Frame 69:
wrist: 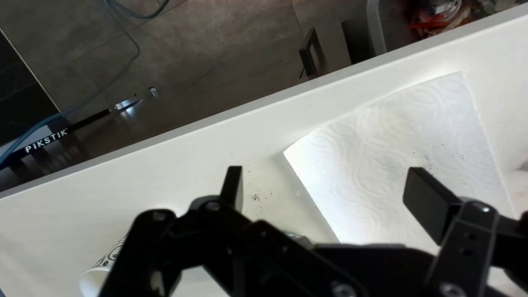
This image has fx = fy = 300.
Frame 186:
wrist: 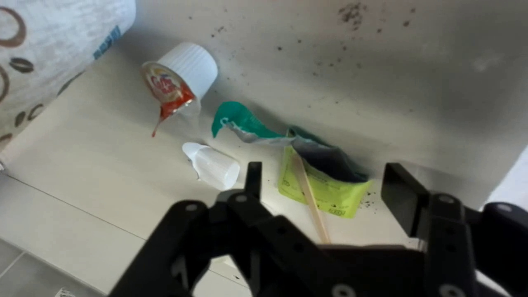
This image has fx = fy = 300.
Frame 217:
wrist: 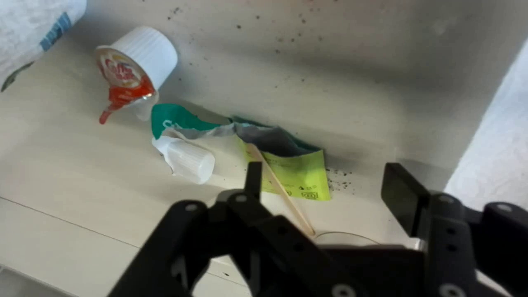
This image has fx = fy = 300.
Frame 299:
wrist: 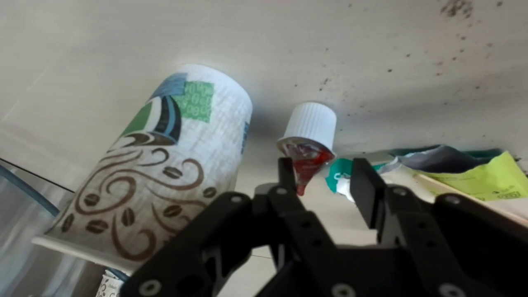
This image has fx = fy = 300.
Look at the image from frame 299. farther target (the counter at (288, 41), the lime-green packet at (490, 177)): The lime-green packet.
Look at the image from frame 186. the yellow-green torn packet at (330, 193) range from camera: 19 centimetres.
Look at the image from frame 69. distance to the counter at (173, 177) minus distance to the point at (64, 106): -95 centimetres.
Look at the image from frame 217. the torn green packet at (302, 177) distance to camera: 20 centimetres.
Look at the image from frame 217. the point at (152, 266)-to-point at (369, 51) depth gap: 4 centimetres.
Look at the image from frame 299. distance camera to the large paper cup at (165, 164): 14 centimetres.
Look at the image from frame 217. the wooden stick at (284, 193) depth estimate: 22 centimetres.
